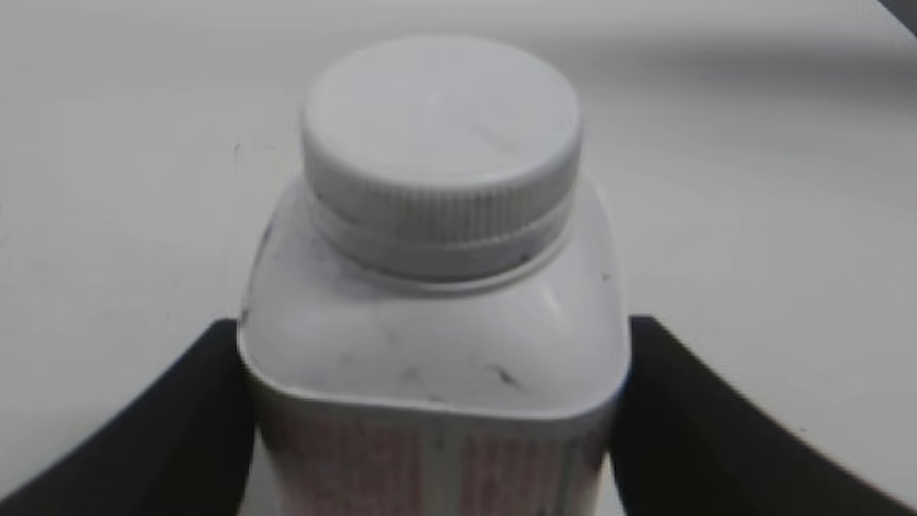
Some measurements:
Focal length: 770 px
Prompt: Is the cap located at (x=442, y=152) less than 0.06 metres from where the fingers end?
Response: Yes

